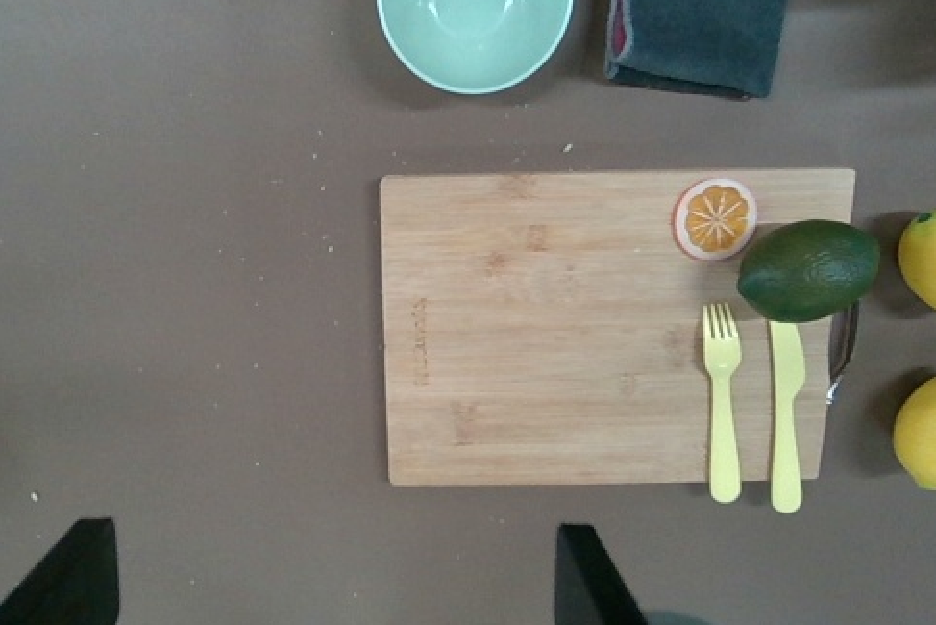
Aiming the tool tip at the orange slice at (715, 214) without moving forward requires 237 mm right and 58 mm up.
The off-center distance of the cutting board at (544, 297) from the gripper centerline is 123 mm right.
The gap between the jaw tips and the fork at (723, 352) is about 441 mm.
